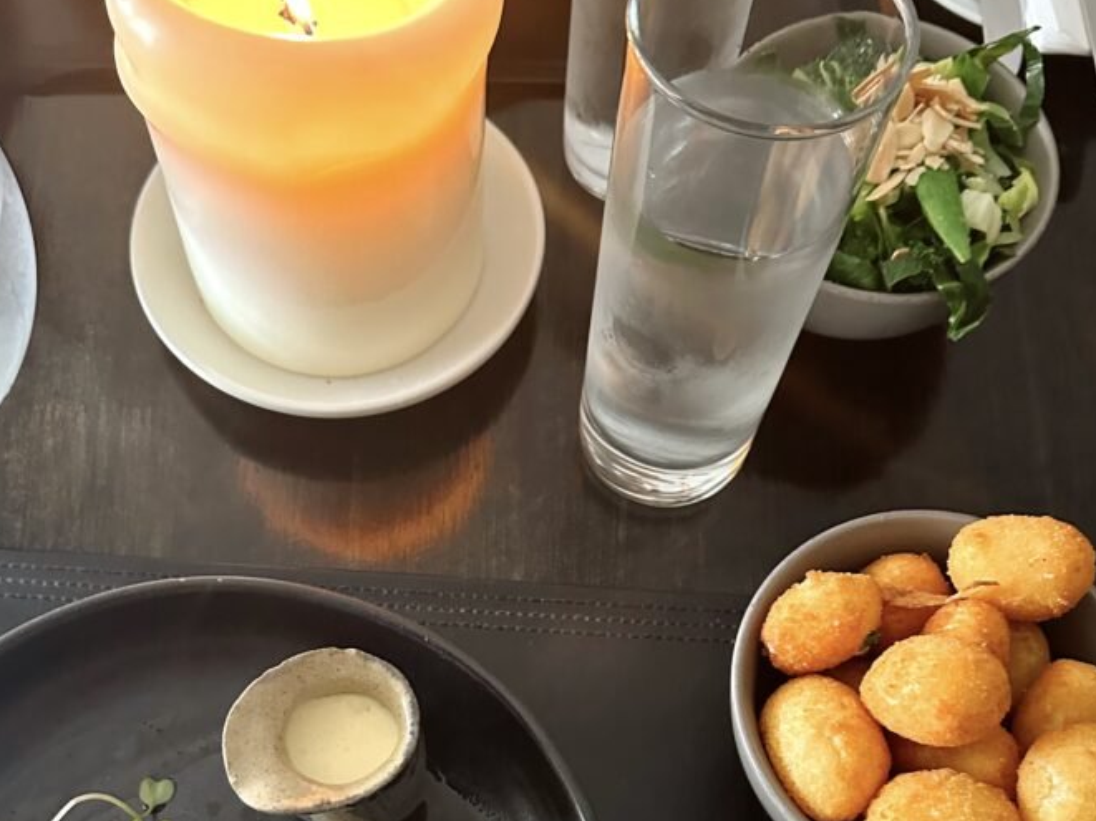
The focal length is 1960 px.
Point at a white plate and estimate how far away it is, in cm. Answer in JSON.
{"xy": [347, 392], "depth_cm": 59.8}
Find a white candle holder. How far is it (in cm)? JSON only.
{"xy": [324, 108], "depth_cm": 49.8}
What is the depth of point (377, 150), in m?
0.513
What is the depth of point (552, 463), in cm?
61.3
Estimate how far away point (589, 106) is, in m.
0.622
